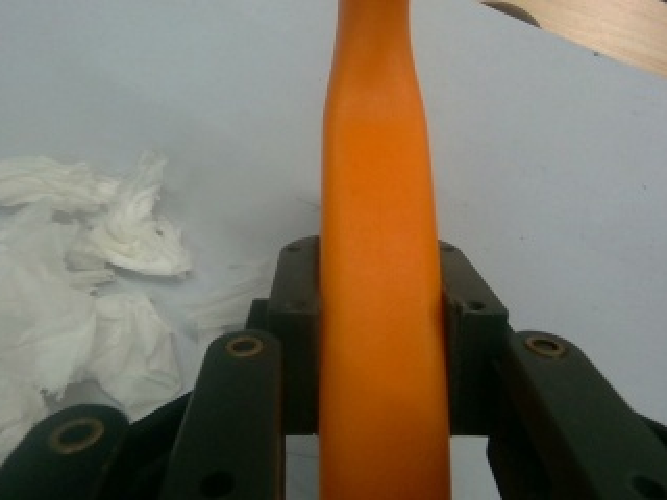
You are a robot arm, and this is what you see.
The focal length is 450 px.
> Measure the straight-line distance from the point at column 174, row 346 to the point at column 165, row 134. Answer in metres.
Somewhere around 0.096 metres.
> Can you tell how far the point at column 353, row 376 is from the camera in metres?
The camera is 0.078 metres from the point at column 353, row 376.
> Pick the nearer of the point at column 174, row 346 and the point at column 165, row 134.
The point at column 174, row 346 is in front.
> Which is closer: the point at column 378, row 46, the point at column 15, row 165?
It's the point at column 378, row 46.
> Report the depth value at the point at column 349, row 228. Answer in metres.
I'd estimate 0.089 metres.
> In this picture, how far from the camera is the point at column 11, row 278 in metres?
Approximately 0.135 metres.
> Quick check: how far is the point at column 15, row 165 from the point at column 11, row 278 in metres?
Looks like 0.071 metres.
